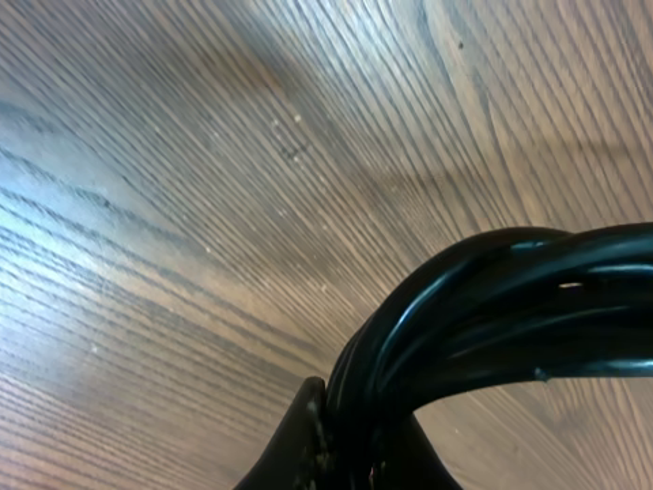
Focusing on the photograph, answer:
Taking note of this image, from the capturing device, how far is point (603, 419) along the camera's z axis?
1.336 ft

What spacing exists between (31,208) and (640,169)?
0.340 metres

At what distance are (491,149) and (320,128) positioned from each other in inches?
3.83

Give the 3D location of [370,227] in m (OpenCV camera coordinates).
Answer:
(0.025, -0.009, 0.245)

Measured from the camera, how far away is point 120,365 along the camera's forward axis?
252mm

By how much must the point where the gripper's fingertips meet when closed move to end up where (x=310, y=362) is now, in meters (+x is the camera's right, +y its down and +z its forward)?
(-0.016, 0.041, 0.189)

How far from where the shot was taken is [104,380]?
25.5 cm

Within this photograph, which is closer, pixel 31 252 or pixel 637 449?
pixel 31 252

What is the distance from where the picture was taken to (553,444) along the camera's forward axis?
1.328ft

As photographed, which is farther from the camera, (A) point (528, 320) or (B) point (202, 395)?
(B) point (202, 395)

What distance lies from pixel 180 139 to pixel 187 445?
0.660 feet

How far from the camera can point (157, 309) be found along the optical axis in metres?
0.241

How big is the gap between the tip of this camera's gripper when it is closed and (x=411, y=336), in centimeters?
2.8

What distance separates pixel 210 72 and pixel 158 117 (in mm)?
30

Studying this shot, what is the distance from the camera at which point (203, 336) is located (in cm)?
25.5

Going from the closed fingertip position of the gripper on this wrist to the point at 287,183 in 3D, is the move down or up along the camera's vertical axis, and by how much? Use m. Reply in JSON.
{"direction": "up", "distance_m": 0.065}

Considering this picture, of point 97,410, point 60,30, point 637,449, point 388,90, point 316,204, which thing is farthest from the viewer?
point 637,449

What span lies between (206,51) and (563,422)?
41.7cm

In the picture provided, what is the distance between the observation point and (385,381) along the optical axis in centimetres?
8.0

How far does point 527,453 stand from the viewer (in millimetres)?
401

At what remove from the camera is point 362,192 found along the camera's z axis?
0.766 feet

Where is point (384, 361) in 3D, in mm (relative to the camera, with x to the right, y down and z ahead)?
(10, 21, 78)

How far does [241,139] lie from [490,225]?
0.154 metres

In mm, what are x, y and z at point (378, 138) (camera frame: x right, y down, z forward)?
(27, -54, 221)

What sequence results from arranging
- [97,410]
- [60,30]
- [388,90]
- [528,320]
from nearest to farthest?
[528,320] < [60,30] < [388,90] < [97,410]

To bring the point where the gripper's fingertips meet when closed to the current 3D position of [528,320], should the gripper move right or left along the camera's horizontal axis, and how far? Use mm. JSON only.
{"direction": "right", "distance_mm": 27}

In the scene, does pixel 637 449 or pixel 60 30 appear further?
pixel 637 449
